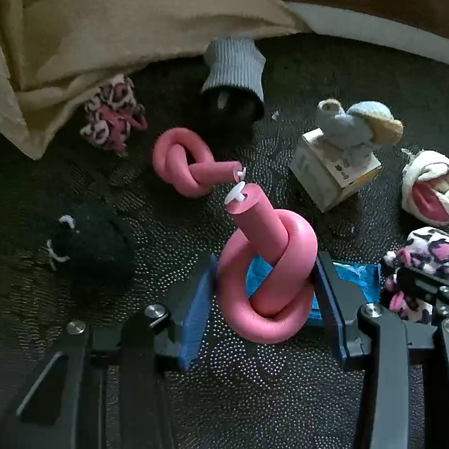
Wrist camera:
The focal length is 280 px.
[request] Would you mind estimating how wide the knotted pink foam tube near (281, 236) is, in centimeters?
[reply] The true width of the knotted pink foam tube near (281, 236) is 4.2 centimeters.
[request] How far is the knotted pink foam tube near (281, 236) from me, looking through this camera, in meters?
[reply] The camera sees the knotted pink foam tube near (281, 236) at a depth of 0.110 meters.
